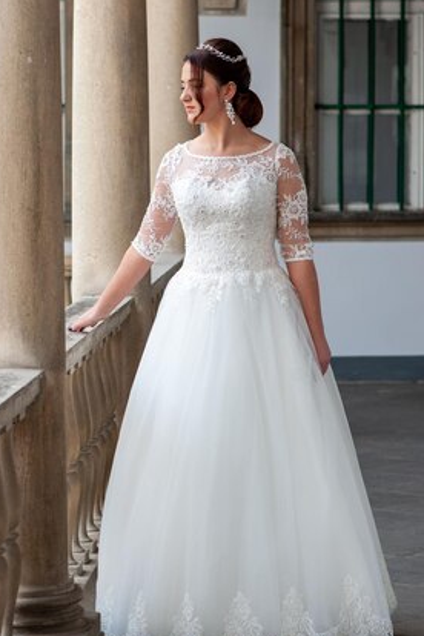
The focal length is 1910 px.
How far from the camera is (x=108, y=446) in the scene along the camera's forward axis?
6666 millimetres

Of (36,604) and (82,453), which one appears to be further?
(82,453)

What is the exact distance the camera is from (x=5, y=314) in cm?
465

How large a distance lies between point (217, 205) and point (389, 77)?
25.3 feet

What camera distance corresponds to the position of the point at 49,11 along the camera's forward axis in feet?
15.4

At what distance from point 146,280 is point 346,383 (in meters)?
5.40

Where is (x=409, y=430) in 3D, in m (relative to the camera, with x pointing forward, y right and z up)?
(10.45, 1.07, -0.61)

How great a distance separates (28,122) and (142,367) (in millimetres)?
1090

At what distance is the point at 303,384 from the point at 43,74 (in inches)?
48.6

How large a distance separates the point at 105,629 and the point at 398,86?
8217 millimetres

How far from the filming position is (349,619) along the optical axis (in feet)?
17.2

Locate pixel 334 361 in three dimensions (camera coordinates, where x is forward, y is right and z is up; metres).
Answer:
(12.90, 0.82, -0.29)

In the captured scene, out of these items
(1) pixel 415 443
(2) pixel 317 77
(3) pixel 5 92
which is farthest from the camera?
(2) pixel 317 77

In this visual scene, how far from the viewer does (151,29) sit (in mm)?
9959

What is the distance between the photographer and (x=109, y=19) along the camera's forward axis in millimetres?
7121

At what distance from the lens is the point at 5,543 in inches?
170

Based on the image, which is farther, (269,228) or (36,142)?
(269,228)

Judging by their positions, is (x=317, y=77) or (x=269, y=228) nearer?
(x=269, y=228)

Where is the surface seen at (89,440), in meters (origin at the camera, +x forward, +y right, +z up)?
(6.09, -0.39, -0.39)

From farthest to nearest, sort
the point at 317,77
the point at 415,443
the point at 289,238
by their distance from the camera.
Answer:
the point at 317,77 → the point at 415,443 → the point at 289,238

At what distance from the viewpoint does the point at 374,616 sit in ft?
17.3

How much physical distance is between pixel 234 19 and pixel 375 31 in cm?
96

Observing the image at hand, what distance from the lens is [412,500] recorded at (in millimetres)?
8132
